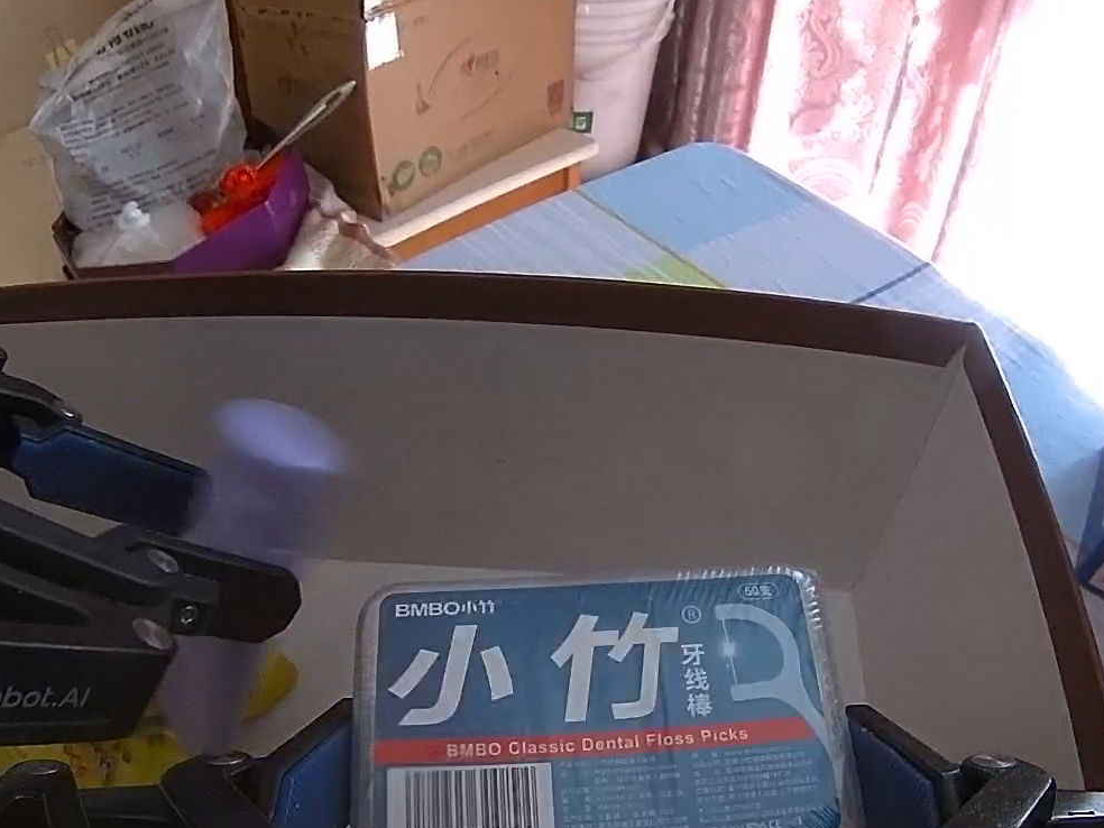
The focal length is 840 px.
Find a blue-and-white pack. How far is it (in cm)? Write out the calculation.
Location: (542, 733)
Edges: (359, 745), (844, 715)
Span in the image = √((844 - 359)² + (745 - 715)²) = 486 px
True span ≈ 6.4 cm
Distance = focal length · true span / span in the image = 840 · 6.4 / 486 = 11.1 cm
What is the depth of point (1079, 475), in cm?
31.9
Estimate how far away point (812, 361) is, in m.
0.195
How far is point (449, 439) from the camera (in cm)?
22.8
